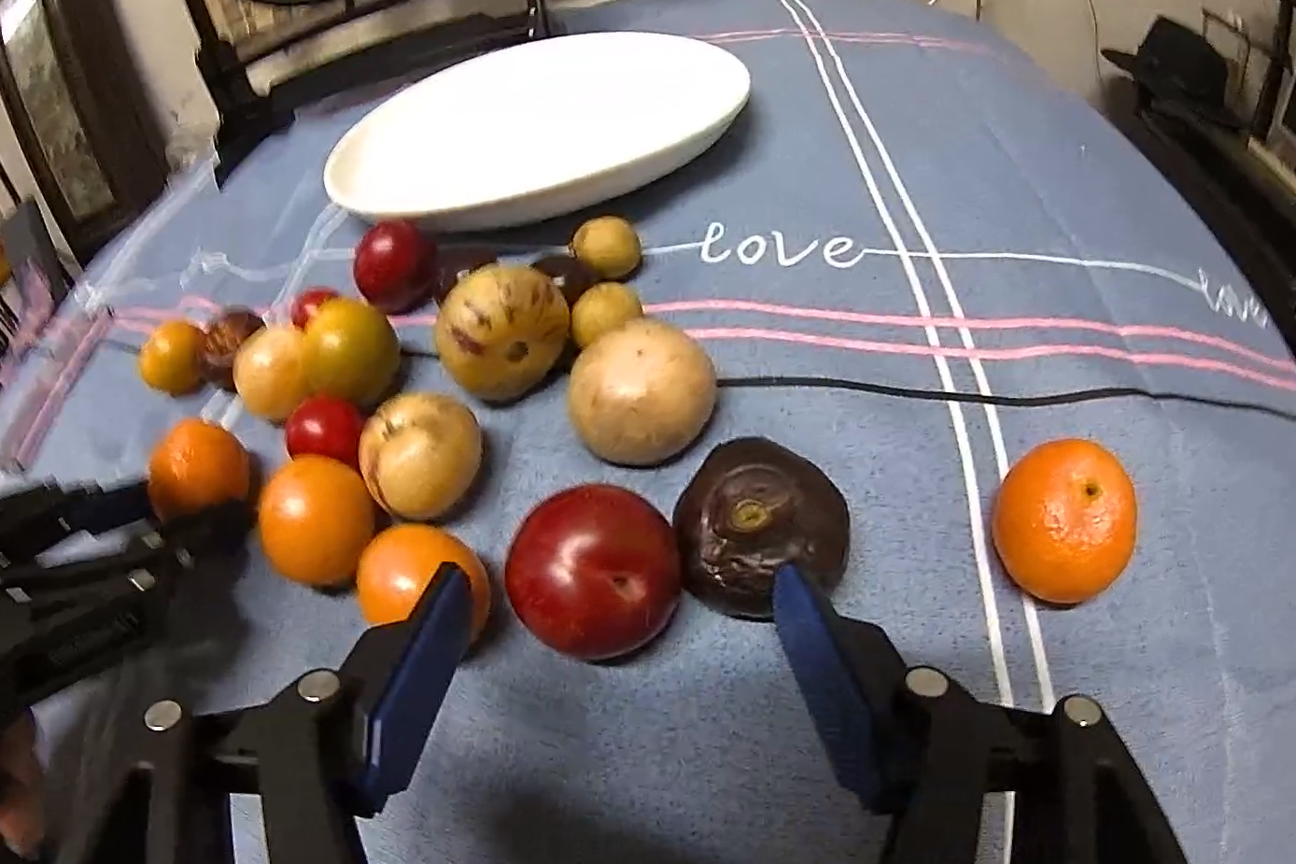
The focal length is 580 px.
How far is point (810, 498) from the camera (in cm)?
13.3
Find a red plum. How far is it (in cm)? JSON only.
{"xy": [593, 572], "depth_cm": 11.9}
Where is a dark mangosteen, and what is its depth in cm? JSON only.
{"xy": [760, 526], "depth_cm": 13.0}
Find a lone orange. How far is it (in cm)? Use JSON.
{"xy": [1063, 518], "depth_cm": 10.9}
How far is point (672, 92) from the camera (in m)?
0.32
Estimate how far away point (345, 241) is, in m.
0.28
